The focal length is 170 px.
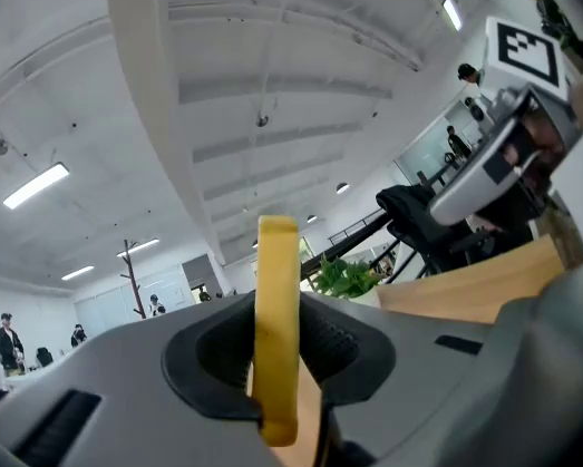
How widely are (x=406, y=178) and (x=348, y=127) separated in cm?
332.5

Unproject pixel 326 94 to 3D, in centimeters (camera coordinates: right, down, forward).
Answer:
(80.7, -291.7, 285.4)

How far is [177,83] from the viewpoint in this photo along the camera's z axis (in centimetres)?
141.5

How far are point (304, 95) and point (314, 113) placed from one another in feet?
2.373

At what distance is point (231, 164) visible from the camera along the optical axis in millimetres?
3702

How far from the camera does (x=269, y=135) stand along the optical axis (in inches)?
138.12

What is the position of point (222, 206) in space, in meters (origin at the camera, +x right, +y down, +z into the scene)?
(-2.269, -0.858, 5.187)

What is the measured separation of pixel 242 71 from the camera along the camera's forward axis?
1753 mm

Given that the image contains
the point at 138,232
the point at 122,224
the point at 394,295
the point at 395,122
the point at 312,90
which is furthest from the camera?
the point at 395,122

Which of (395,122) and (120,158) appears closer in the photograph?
(120,158)

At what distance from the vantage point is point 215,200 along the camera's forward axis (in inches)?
179.13

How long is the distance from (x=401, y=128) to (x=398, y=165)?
1626mm

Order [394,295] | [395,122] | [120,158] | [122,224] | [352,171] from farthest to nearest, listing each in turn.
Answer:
[352,171], [395,122], [122,224], [120,158], [394,295]

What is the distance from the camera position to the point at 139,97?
0.512m

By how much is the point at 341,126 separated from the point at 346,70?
2.086 m

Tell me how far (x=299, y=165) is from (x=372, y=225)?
15.978ft

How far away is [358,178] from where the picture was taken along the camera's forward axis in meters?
7.400

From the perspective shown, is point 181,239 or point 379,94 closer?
point 379,94

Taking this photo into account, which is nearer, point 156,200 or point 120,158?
point 120,158

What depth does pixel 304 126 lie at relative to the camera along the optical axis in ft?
12.535

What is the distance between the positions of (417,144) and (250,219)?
24.439ft

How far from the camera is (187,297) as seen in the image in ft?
14.490

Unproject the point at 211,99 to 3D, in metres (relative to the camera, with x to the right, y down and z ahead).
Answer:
(-1.132, -1.919, 1.806)
